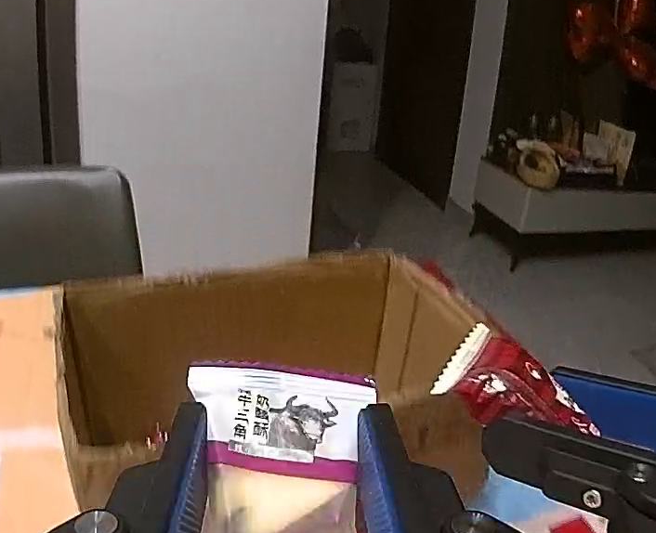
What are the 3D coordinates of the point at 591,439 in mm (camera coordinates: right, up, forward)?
(66, -43, 128)

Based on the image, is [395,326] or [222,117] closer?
[395,326]

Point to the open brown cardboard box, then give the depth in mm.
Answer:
[233,314], 369 mm

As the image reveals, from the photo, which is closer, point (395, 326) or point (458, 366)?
point (458, 366)

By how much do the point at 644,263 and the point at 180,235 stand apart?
7.714 ft

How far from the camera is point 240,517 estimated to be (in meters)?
0.10

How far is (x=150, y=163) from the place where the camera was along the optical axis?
132.9cm

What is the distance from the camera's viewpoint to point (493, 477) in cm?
41.3

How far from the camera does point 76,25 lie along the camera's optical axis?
3.651 feet

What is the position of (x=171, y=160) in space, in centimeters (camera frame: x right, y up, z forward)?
(-38.0, 26.1, 134.4)

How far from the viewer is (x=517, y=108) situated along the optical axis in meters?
2.47

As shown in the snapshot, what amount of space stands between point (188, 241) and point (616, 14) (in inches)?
91.65

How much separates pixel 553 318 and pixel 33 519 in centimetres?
203.6

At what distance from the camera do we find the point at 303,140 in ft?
4.71

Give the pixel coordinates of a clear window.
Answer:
[272, 505]

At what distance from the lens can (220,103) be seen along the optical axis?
1318 millimetres

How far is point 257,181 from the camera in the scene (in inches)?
56.98

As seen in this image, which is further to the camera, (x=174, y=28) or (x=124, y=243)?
(x=174, y=28)

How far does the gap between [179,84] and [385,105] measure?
243.6cm
